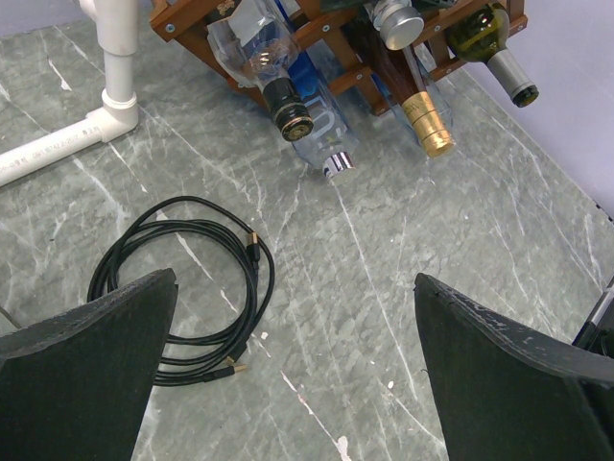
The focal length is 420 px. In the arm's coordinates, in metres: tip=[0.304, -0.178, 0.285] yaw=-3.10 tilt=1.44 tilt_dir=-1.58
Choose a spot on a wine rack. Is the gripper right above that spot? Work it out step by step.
Wine rack: at (177, 18)
Where the gripper would land: (211, 400)
Error right in the picture ≈ -0.081 m
Error up in the picture ≈ 0.264 m
Picture right, in the arm's axes = (cos(yaw), sin(yaw)) = (cos(-3.10), sin(-3.10)) = (-0.999, -0.042)
Picture up, in the arm's axes = (-sin(yaw), cos(yaw)) = (0.042, -0.999)
Move = error right * picture right + error up * picture up = -0.081 * (-0.999, -0.042) + 0.264 * (0.042, -0.999) = (0.092, -0.260) m
New position = tip + move = (0.304, -0.178) + (0.092, -0.260) = (0.396, -0.438) m
Length of the move = sqrt(0.092^2 + (-0.260)^2) = 0.276 m
Lined up (within 0.02 m)? 0.276 >= 0.02, so no
